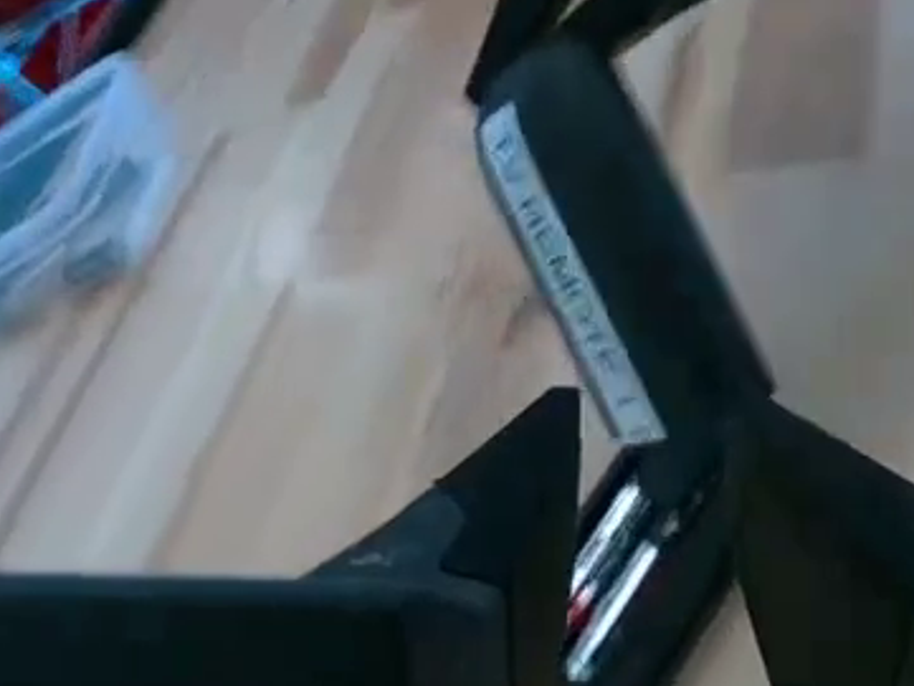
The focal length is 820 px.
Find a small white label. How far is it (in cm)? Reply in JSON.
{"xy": [608, 373], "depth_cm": 13.7}
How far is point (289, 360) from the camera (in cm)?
31.4
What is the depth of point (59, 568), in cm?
31.9
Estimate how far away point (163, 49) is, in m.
0.598
